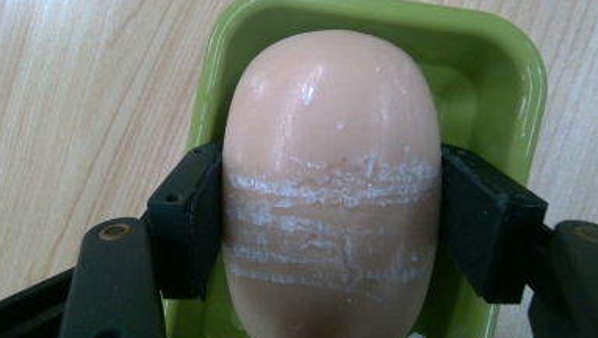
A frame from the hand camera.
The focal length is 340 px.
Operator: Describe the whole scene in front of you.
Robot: My two black gripper fingers are on either side of a rounded, peach-coloured bar that looks like soap, its surface crossed by flaky whitish lines. Beneath it is a shiny green dish with rounded corners. The dish rests on a pale surface with a wood-grain pattern.
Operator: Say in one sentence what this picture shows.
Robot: A smooth, peach-coloured oval object that looks like a bar of soap, with whitish marks across it, sits between two black gripper fingers over a green tray on a wood-grain surface.
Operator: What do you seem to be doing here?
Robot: I seem to be picking up a bar of soap from a green dish, or putting it down there.
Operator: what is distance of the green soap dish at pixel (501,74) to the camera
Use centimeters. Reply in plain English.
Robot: Its depth is about 9.8 cm.
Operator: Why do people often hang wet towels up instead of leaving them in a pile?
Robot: Hanging them lets air reach more of the fabric, so they dry faster and are less likely to smell musty.
